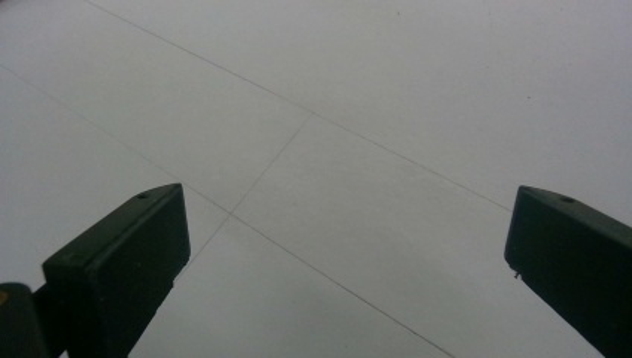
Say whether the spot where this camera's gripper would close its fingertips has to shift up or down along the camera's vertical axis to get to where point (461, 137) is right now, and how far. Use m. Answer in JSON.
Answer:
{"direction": "up", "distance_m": 0.035}

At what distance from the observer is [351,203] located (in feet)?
0.665

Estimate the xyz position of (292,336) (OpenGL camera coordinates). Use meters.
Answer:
(-0.012, -0.083, -0.169)

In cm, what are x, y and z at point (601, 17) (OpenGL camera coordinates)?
(24.6, 13.9, -27.8)

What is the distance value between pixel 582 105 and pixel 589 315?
230 mm

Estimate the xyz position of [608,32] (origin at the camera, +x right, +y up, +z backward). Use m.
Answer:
(0.245, 0.122, -0.269)

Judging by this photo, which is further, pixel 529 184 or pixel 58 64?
pixel 58 64

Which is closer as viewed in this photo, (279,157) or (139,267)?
(139,267)

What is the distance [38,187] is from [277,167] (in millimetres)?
158

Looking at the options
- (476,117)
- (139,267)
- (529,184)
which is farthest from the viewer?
(476,117)

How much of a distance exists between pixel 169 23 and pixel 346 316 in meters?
0.280

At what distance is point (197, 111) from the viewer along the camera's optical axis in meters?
0.238

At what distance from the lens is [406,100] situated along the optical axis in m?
0.239

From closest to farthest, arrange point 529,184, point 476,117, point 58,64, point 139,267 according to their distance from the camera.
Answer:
point 139,267 < point 529,184 < point 476,117 < point 58,64

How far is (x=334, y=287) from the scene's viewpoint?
0.591 feet

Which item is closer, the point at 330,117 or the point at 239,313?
the point at 239,313

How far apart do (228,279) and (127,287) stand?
12.4cm

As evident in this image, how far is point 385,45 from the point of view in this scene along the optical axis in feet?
0.875

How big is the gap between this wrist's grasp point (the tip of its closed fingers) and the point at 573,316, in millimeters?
68

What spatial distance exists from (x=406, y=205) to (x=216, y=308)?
125 mm

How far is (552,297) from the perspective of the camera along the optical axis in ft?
0.256

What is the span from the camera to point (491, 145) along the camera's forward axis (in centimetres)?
22.0

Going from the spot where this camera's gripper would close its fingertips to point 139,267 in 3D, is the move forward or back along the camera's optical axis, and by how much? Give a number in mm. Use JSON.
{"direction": "back", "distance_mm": 45}

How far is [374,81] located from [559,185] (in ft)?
0.468

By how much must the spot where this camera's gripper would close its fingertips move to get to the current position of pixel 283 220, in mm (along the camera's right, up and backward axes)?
(-28, -19, -86)

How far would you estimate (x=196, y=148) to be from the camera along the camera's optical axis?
0.223 meters

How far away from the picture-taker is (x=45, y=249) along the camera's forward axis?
19.1 centimetres
